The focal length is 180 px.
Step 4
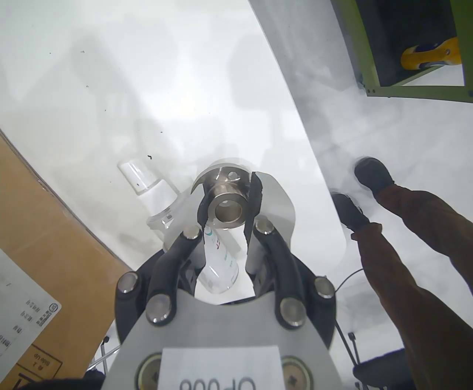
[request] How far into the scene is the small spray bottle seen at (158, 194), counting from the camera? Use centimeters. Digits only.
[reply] 14.2
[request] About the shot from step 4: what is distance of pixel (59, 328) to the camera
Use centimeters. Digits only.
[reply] 13.7
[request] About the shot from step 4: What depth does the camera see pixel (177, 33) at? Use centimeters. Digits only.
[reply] 10.7
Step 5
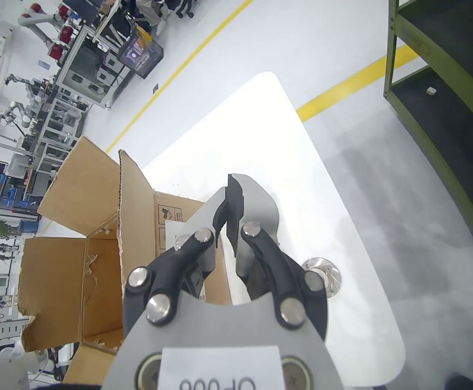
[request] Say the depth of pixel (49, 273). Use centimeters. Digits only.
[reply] 35.5
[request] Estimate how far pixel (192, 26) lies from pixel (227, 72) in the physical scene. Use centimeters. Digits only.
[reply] 121.7
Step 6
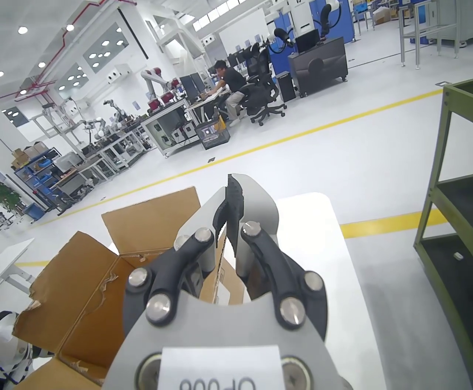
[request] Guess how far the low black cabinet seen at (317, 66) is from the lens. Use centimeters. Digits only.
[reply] 278.6
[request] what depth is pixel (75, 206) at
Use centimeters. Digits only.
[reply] 416.6
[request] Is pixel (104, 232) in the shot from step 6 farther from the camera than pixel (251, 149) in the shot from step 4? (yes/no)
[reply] yes
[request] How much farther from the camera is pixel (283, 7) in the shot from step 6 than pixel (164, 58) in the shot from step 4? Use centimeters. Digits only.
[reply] 230.5
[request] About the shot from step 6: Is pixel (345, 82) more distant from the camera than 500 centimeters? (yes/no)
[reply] no
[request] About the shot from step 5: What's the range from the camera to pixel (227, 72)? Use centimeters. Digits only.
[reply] 148.7
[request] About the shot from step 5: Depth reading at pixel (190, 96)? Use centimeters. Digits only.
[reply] 172.1
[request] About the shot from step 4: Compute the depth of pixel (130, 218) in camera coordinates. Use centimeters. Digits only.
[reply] 17.8
